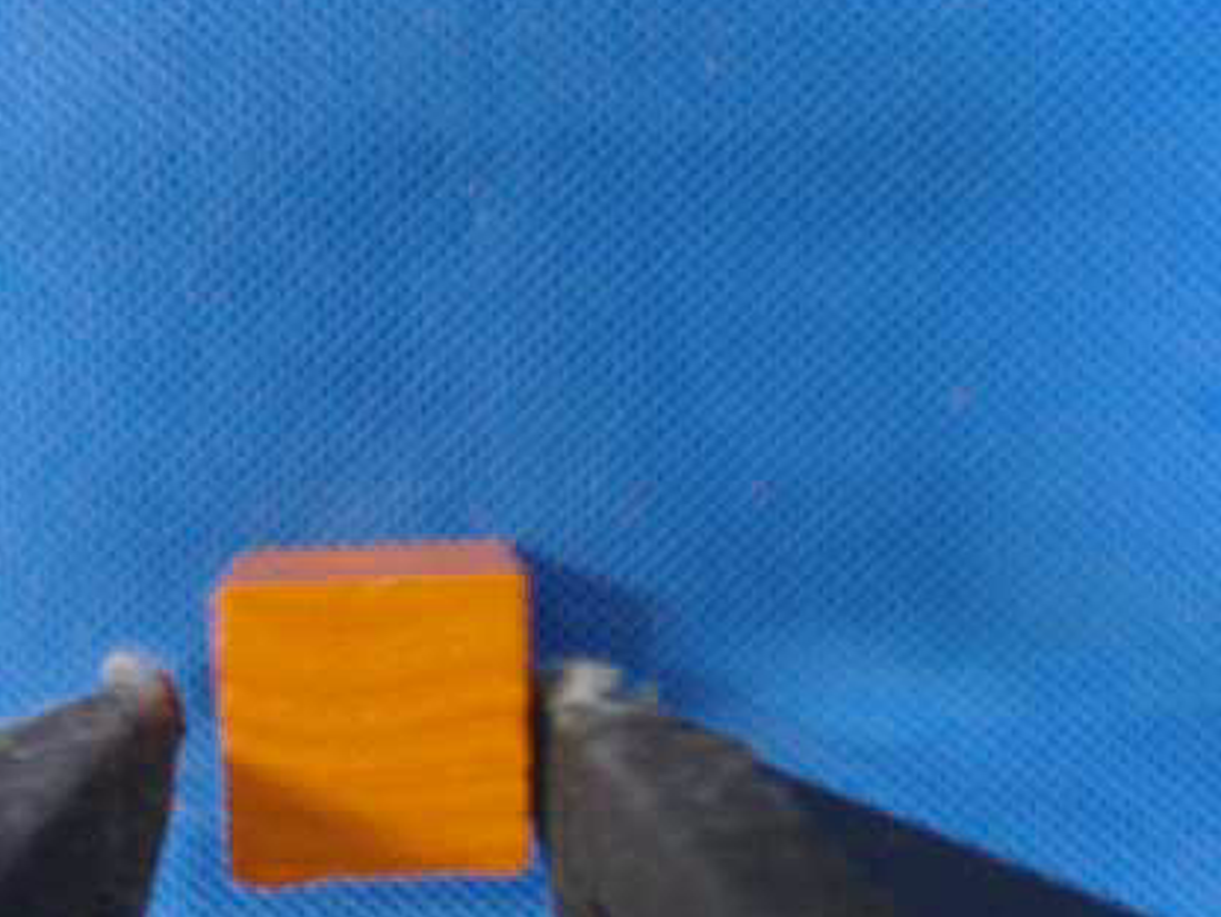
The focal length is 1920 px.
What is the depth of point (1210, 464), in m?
0.175
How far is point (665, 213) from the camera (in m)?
0.171
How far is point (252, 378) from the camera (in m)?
0.173
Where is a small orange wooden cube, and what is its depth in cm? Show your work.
Location: (376, 715)
Opposite edges: (218, 722), (533, 706)
Apparent size = √((533 − 218)² + (722 − 706)²) = 315 px
True size ≈ 2.7 cm
Distance from the camera = focal length × true size / apparent size = 1920 × 2.7 / 315 = 16.5 cm
